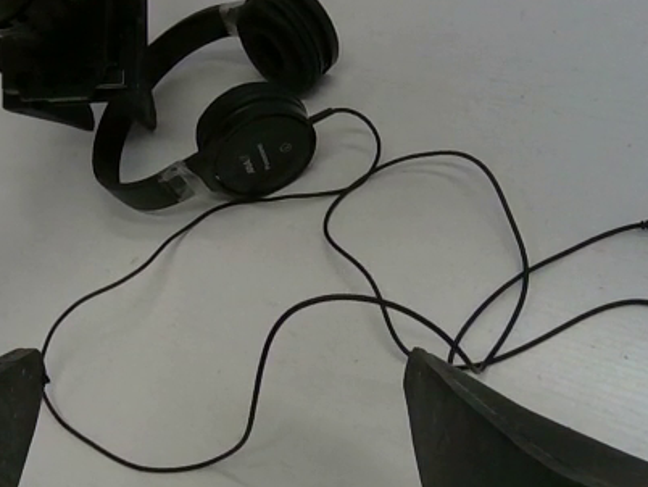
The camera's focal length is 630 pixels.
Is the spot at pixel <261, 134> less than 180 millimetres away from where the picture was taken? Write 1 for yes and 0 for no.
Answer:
0
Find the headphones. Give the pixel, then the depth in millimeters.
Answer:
<250, 141>, 359 millimetres
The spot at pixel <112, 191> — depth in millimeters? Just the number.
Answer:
404
